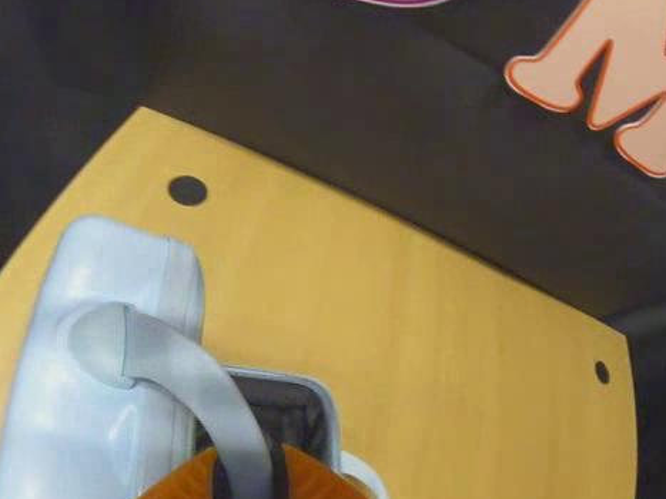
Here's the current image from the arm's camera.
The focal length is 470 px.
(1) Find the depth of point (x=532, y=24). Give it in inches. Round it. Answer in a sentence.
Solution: Point (x=532, y=24) appears at a camera distance of 16 in.
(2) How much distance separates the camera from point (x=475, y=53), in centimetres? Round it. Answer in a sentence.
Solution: The distance from the camera to point (x=475, y=53) is 46 cm.
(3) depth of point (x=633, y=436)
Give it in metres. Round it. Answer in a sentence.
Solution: The distance from the camera to point (x=633, y=436) is 0.72 m.
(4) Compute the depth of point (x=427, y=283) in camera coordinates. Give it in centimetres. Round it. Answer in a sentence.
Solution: The camera is separated from point (x=427, y=283) by 68 cm.
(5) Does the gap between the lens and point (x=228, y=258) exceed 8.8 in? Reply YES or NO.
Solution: YES.
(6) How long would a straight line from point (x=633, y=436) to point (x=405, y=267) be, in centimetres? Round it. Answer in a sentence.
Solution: The vector from point (x=633, y=436) to point (x=405, y=267) has a length of 66 cm.
